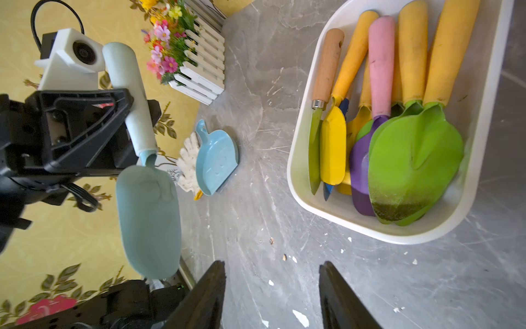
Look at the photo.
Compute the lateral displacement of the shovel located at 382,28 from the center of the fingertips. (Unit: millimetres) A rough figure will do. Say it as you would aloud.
one hundred nineteen millimetres right

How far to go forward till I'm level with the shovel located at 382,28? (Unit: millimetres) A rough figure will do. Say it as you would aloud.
one hundred seventy-five millimetres

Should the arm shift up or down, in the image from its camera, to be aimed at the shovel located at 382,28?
up

